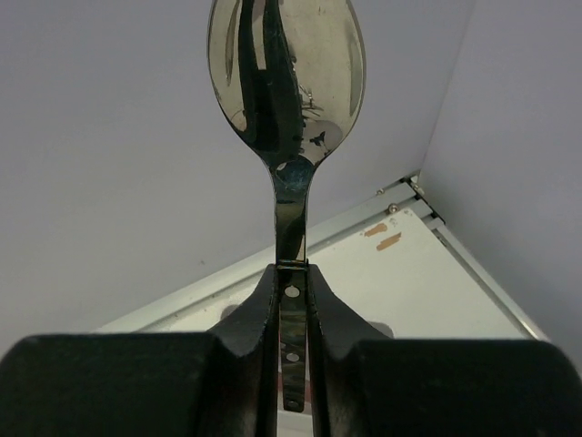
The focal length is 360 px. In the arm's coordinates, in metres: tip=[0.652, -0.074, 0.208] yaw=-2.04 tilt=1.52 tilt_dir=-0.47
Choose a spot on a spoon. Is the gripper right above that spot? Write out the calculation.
Spoon: at (286, 82)
Where the gripper would land: (294, 267)
Error right in the picture ≈ 0.004 m
Error up in the picture ≈ 0.016 m
Picture right, in the arm's axes = (cos(yaw), sin(yaw)) = (cos(-2.04), sin(-2.04)) = (-0.452, -0.892)
Picture up, in the arm's axes = (-sin(yaw), cos(yaw)) = (0.892, -0.452)
Move = error right * picture right + error up * picture up = 0.004 * (-0.452, -0.892) + 0.016 * (0.892, -0.452) = (0.012, -0.011) m
Target = tip + move = (0.652, -0.074) + (0.012, -0.011) = (0.664, -0.085) m
Length of the move = sqrt(0.012^2 + (-0.011)^2) = 0.016 m
Lined up (within 0.02 m)? 0.016 < 0.02, so yes
